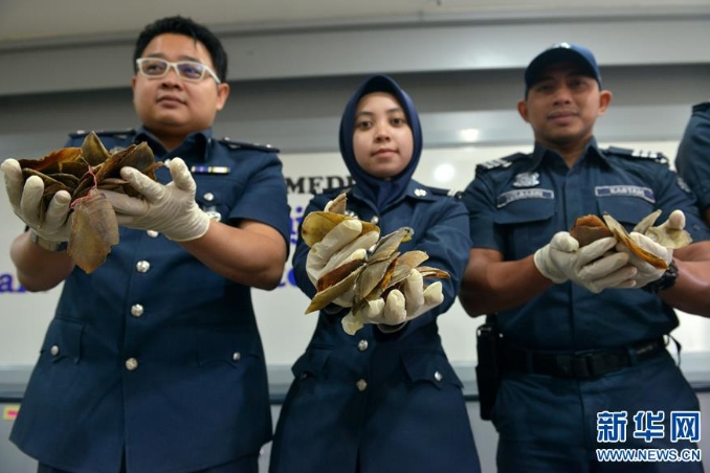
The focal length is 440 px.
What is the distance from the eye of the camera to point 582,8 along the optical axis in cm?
242

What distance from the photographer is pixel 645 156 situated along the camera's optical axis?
4.82 feet

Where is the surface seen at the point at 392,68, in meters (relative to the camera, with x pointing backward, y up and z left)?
(-2.47, 0.95, -0.21)

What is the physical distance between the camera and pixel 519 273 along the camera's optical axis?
1178mm

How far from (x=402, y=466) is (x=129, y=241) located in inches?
35.6

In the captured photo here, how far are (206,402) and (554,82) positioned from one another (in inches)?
56.3

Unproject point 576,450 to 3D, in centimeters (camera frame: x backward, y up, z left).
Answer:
(-119, -58, -60)

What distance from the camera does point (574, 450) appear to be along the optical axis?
1.19 m

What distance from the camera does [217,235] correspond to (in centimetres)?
100

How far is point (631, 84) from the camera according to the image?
2604 mm

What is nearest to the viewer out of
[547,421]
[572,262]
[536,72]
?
[572,262]

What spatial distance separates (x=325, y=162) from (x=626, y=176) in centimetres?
150

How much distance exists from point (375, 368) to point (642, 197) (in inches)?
39.0

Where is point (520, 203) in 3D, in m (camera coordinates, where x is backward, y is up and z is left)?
(-1.40, 0.11, -0.53)

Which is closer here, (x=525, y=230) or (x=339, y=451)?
(x=339, y=451)

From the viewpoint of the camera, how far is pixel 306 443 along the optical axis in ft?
3.52

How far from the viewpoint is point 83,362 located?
1.12 m

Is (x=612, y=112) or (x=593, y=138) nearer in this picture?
(x=593, y=138)

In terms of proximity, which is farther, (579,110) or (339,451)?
(579,110)

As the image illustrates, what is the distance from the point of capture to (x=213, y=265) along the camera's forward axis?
1.05 metres

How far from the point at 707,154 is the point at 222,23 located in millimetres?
2374

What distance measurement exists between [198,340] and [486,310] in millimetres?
805

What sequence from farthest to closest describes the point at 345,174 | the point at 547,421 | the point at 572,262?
1. the point at 345,174
2. the point at 547,421
3. the point at 572,262
